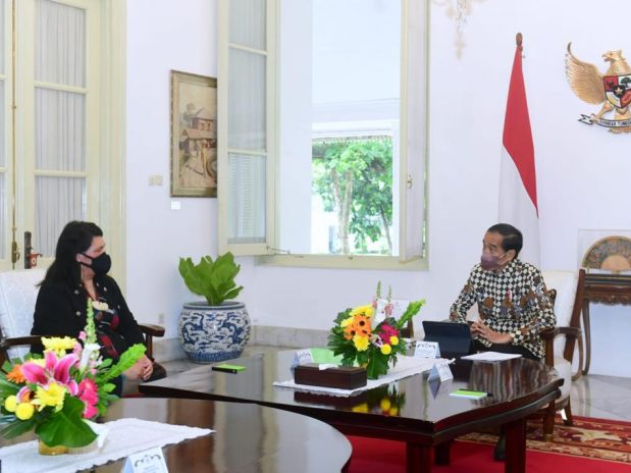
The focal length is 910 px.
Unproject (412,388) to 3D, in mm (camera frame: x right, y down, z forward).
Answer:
(361, 568, 3383)

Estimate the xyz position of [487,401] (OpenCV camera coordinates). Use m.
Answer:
(0.60, 0.57, 3.14)

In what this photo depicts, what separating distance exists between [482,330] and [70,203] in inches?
135

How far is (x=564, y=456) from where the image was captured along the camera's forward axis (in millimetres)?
4306

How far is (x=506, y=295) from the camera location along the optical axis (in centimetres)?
477

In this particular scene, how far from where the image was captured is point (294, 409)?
3.14 metres

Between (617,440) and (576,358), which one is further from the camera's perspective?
(576,358)

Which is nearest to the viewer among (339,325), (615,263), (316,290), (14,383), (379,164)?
(14,383)

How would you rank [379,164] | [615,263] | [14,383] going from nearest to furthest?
[14,383] < [615,263] < [379,164]

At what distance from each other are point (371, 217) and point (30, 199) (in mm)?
6128

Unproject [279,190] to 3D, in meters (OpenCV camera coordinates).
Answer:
(-0.33, -0.43, 8.33)

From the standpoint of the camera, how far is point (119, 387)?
410 centimetres

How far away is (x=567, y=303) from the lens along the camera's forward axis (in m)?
5.11

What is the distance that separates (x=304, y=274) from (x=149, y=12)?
2623 millimetres

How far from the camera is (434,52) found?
744cm

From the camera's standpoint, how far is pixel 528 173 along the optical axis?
682 centimetres

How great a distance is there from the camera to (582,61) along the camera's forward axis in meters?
6.86

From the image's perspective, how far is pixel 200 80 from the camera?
7.62 m

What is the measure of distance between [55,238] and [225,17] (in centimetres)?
240

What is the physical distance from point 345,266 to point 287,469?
5787 mm

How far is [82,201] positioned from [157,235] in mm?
728

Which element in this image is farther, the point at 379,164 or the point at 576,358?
the point at 379,164
